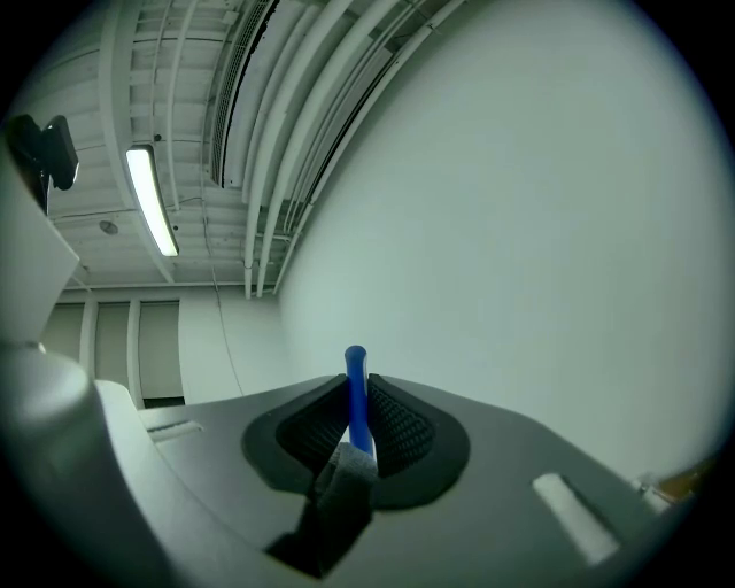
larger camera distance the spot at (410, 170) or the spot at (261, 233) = spot at (261, 233)
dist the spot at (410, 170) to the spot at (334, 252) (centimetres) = 69.0
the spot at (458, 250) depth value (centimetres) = 51.0
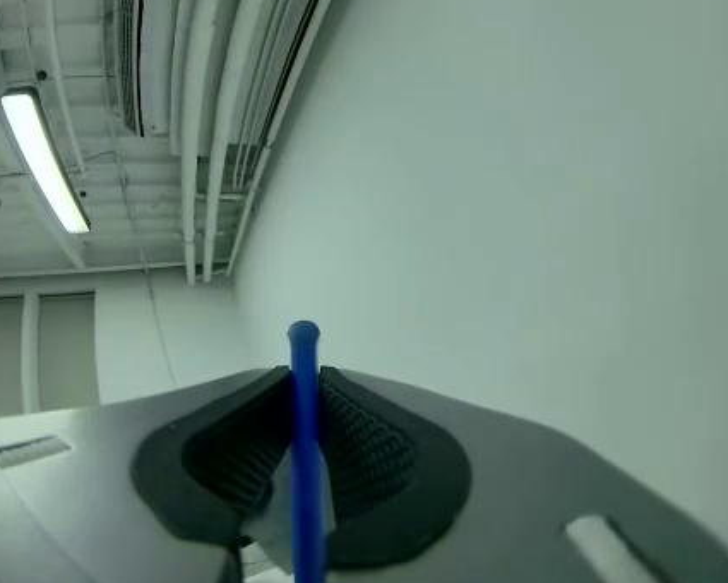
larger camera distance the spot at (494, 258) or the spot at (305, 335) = spot at (494, 258)
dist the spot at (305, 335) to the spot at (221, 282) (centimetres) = 294.5
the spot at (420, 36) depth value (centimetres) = 49.3
